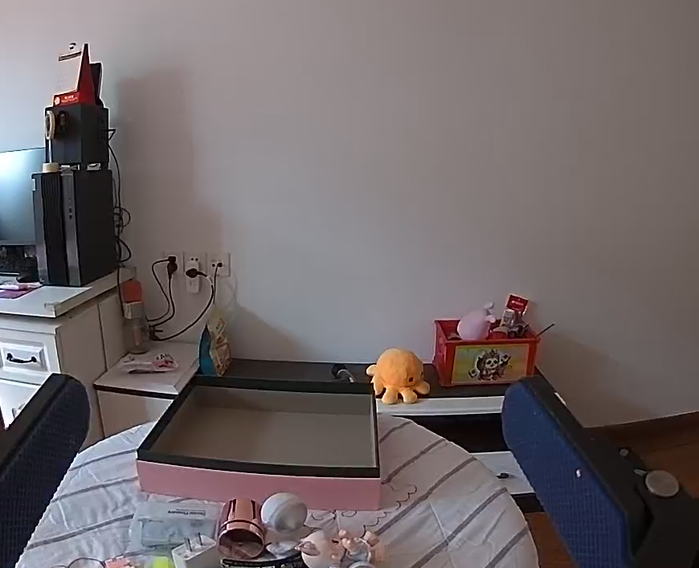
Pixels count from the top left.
The spot at (459,207) — depth?
Options: 1337 cm | 671 cm | 169 cm | 337 cm
-> 169 cm
Is it more than 15 cm from the camera to the white cube charger at pixel (194,557)?
Options: Yes | No
-> Yes
What's farther from the viewpoint: the spot at (565,277) or the spot at (600,474)?
Options: the spot at (565,277) | the spot at (600,474)
-> the spot at (565,277)
how about the spot at (557,421), is it farther than 20 cm from the camera
Options: No | Yes
-> No
